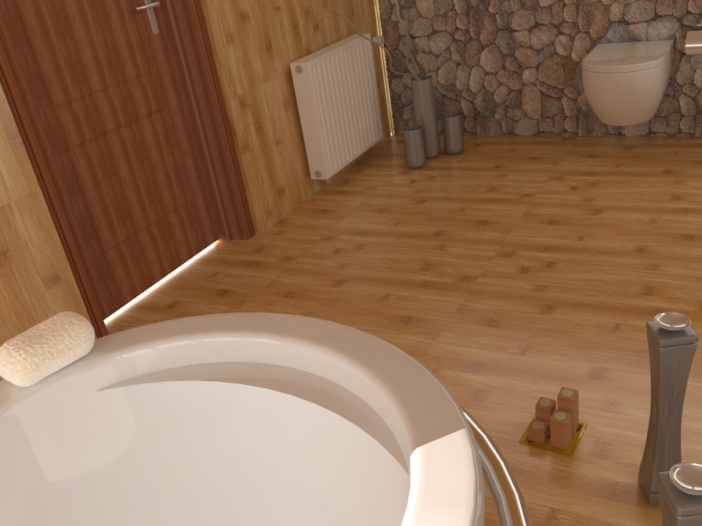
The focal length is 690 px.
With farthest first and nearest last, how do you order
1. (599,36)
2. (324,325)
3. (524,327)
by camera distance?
(599,36)
(524,327)
(324,325)

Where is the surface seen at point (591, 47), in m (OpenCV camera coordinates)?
(1.26, -1.14, 3.66)

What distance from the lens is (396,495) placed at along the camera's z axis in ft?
3.37

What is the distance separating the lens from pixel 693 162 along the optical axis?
11.0 feet

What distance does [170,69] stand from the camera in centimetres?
296

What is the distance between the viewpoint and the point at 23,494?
1148 mm

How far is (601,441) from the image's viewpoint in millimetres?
1792

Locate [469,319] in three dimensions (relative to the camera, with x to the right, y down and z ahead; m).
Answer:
(0.41, 0.20, 2.41)

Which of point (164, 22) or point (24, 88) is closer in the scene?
point (24, 88)

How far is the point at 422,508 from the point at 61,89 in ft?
7.36

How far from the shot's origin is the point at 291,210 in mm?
3579

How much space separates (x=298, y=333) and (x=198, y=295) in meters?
1.80

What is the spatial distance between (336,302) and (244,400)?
4.67 ft

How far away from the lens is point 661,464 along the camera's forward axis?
1.54m

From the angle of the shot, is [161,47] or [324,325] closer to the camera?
[324,325]

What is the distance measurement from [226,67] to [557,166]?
1.73 metres

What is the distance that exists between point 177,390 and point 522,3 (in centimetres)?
321

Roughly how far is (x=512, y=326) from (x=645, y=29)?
2.05 metres

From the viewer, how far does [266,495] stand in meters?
1.29

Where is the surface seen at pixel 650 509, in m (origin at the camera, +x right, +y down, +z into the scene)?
(0.69, 0.56, 1.58)

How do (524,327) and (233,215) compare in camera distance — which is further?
(233,215)

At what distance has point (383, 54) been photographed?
4247mm

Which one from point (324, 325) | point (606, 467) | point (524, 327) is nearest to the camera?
point (324, 325)
